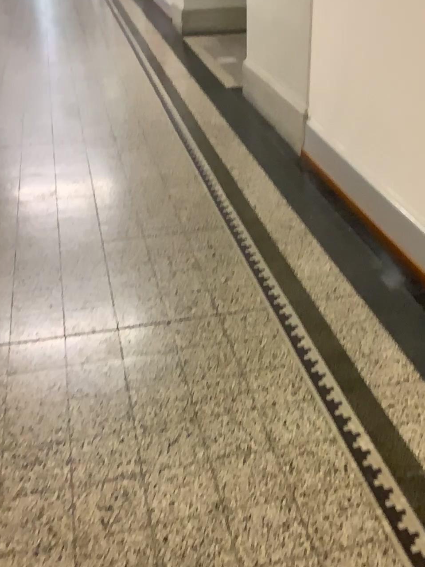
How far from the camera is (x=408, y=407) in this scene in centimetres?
231

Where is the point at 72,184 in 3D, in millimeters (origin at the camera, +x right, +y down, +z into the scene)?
(-803, -569, 4146)

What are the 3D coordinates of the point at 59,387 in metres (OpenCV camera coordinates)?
(-0.53, 0.36, 2.47)

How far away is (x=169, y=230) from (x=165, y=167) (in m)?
0.91

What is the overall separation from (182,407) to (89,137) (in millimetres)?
2978

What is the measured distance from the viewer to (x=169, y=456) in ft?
7.03

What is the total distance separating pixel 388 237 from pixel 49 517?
2.09 m

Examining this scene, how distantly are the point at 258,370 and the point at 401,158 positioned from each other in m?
1.30

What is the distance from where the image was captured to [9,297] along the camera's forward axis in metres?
3.03

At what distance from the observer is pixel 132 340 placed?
2712 mm

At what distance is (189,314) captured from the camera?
287 centimetres

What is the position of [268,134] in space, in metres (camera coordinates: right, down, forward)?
(0.39, -1.02, 4.87)

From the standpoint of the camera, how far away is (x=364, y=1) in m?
3.35

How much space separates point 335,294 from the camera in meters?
2.96

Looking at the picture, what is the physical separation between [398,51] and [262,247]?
106 cm

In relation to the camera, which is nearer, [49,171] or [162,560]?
[162,560]

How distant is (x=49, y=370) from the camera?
2.56 metres

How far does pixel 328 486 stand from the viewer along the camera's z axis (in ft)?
6.59

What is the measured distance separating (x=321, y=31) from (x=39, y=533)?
3101 millimetres
